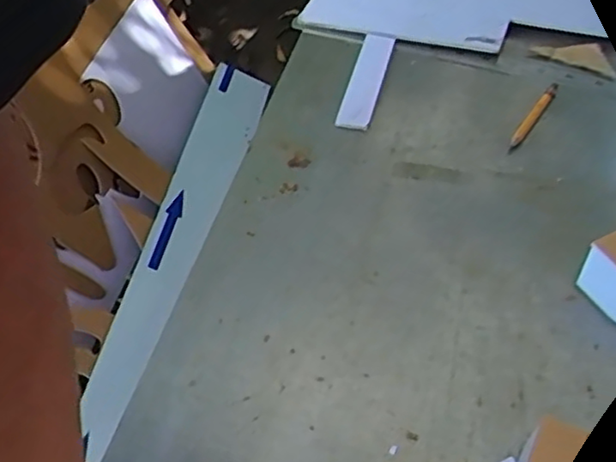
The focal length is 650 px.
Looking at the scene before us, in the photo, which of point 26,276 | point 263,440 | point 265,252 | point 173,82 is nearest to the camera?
point 26,276

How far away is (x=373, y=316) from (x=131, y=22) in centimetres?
126.9

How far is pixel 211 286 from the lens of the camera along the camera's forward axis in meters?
0.449

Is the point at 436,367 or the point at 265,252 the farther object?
the point at 265,252

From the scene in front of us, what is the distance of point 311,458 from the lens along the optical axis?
0.369m

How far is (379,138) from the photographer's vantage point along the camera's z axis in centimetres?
54.3

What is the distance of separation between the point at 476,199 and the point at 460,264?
6.7 cm

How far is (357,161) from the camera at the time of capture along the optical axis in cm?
53.0

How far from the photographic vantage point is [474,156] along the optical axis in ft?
1.692

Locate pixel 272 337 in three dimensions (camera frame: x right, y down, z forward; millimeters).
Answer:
(-23, 68, 417)

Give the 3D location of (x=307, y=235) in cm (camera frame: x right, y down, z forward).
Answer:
(0.0, 0.3, 47.7)

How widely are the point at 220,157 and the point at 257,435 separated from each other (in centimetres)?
138.3

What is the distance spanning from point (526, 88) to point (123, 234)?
992 mm

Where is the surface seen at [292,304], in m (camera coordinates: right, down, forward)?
(-0.011, 0.049, 0.436)

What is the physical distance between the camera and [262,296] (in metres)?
0.440

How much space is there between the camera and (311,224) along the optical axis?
1.586 feet

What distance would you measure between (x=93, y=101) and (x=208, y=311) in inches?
41.63

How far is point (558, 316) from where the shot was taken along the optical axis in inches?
16.54

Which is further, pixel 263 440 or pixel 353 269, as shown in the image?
pixel 353 269

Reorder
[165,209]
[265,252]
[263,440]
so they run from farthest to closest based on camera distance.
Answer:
[165,209] > [265,252] > [263,440]

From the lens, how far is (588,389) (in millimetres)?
392

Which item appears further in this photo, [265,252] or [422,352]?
[265,252]

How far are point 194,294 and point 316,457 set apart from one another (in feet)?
0.459
